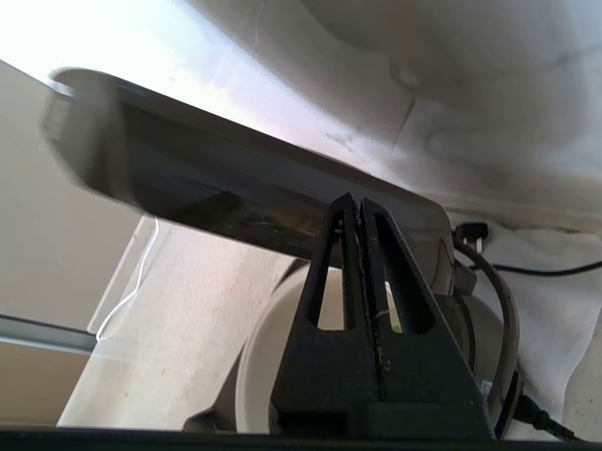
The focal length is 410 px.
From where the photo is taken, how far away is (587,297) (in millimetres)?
367

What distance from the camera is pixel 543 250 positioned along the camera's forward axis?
15.64 inches

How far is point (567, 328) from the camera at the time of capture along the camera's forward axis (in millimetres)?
368

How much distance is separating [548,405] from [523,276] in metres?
0.121

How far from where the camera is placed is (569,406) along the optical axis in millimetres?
354

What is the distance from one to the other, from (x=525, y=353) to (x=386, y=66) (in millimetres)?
292

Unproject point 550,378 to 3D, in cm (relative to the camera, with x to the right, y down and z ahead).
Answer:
(23.0, 14.1, 36.0)

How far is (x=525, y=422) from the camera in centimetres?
34.7

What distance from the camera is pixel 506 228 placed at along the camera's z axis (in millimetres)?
425

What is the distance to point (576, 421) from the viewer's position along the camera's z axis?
348 mm

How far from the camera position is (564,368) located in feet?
1.184

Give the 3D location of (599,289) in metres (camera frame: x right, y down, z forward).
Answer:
(0.278, 0.060, 0.363)

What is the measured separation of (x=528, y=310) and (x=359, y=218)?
357 mm

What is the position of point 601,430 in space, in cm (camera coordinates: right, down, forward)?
(26.3, 18.0, 34.0)

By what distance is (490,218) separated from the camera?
1.429 ft

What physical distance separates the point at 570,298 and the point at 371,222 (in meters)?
0.363
